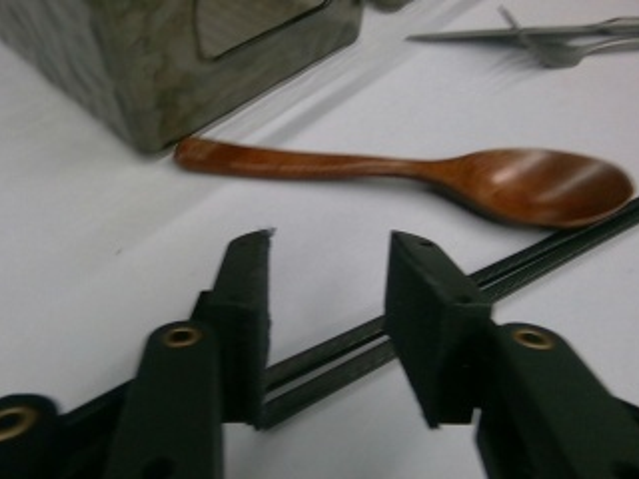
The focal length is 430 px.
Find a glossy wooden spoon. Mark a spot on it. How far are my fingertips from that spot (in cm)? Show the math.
Where the fingertips would meet: pixel (330, 264), depth ≈ 11.2 cm
Glossy wooden spoon: pixel (552, 188), depth ≈ 17.1 cm
Ahead = object depth - fingertip depth = 17.1 - 11.2 = 5.9 cm
Right of the fingertips ≈ 9.4 cm
Down from the fingertips ≈ -2.7 cm
Straight-line distance = √(ahead² + right² + down²) = √(5.9² + 9.4² + (-2.7)²) = 11.4 cm
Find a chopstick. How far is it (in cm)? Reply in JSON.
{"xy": [334, 364], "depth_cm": 14.1}
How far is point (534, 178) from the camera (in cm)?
17.4
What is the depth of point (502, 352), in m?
0.065
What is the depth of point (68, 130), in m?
0.201
